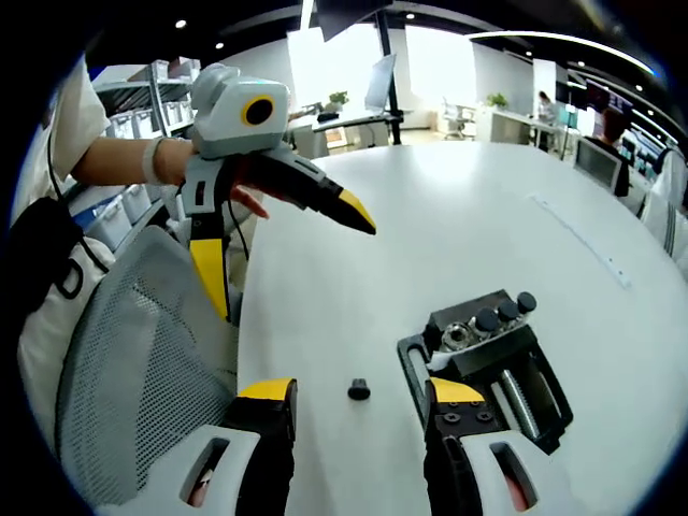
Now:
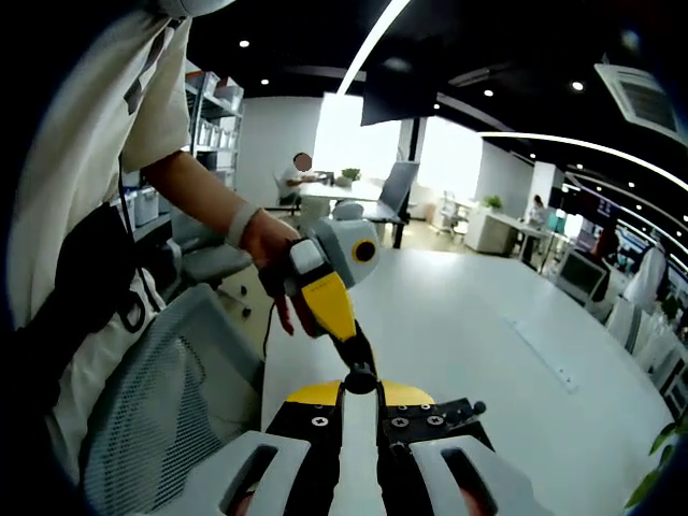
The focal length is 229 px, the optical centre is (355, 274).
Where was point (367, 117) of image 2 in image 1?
[327, 33]
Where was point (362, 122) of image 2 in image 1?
[325, 38]
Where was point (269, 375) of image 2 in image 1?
[246, 309]
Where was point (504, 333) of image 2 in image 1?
[537, 215]
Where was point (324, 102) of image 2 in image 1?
[289, 41]
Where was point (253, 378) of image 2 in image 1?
[233, 317]
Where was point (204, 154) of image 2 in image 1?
[182, 130]
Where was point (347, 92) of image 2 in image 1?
[311, 25]
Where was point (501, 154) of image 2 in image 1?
[495, 54]
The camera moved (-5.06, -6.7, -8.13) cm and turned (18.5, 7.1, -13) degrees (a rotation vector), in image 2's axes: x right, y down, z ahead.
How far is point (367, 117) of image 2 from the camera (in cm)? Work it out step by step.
In image 1: (327, 33)
Lens distortion: too large to triangulate
Estimated depth ~ 98.1 cm
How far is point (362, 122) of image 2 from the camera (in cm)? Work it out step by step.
In image 1: (325, 38)
Lens distortion: too large to triangulate
Estimated depth ~ 102.4 cm
